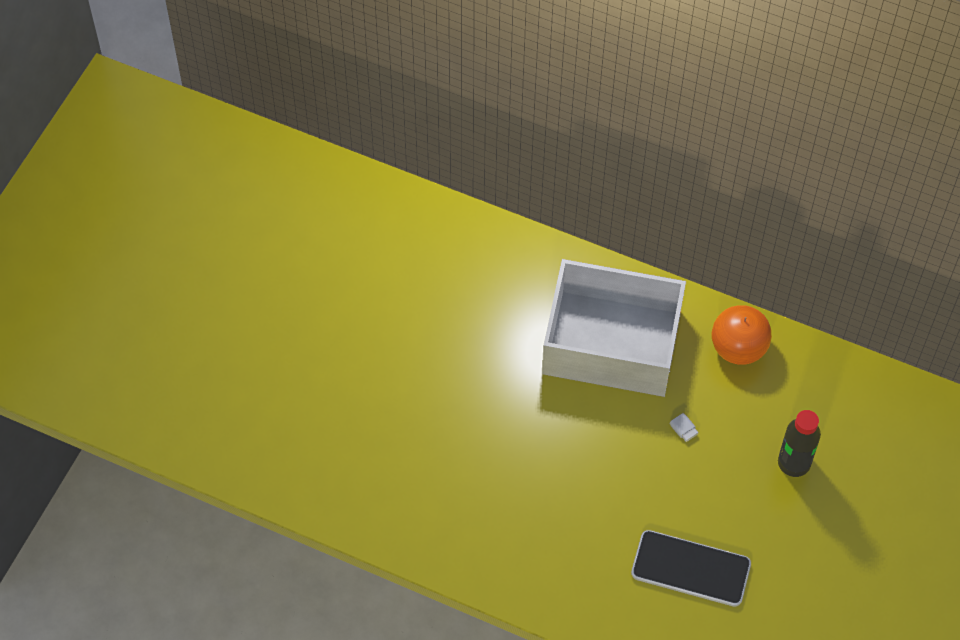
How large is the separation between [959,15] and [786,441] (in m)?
0.602

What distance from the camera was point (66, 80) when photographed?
3.159m

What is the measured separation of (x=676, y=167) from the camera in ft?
10.533

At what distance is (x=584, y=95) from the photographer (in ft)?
10.363

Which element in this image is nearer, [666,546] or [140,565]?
[666,546]

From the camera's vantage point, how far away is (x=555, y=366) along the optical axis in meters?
2.923

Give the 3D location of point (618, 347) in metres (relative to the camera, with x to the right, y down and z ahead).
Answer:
(0.196, 0.039, 2.968)

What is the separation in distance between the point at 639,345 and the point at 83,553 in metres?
1.227

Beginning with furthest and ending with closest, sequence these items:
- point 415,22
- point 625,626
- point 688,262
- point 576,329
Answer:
point 688,262 > point 415,22 > point 576,329 > point 625,626

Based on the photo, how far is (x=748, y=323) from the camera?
2.904 meters

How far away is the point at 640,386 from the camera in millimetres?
2922

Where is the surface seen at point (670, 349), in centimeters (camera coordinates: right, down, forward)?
(26.1, 4.0, 287.6)

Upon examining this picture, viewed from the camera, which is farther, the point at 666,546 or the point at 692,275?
the point at 692,275

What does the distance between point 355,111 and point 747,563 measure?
43.46 inches

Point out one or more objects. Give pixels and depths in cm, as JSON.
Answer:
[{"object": "plug", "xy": [684, 427], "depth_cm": 289.7}, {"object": "bottle", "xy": [799, 444], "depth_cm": 279.4}]

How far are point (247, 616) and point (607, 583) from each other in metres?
1.028

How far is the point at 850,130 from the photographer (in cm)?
295.3

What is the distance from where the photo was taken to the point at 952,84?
9.118 feet
